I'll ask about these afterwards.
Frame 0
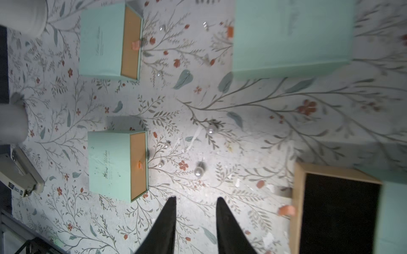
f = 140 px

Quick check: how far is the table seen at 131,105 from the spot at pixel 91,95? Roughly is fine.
approximately 10 centimetres
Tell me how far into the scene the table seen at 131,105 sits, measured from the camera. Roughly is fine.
approximately 24 centimetres
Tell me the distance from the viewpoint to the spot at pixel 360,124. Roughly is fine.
approximately 14 centimetres
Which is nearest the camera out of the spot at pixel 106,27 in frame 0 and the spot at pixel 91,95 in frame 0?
the spot at pixel 106,27 in frame 0
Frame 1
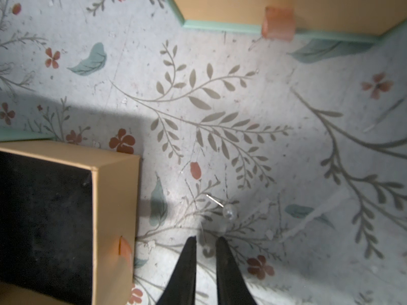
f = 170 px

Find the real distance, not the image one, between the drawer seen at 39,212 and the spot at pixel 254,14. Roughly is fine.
approximately 15 centimetres
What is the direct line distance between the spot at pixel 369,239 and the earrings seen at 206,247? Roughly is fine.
approximately 8 centimetres
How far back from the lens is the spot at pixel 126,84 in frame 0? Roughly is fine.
approximately 24 centimetres
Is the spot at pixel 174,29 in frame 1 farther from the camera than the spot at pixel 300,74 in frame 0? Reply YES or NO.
NO
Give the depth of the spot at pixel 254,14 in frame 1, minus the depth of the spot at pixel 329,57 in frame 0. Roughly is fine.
-4 centimetres
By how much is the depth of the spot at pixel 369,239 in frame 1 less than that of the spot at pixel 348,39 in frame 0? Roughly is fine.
3 centimetres
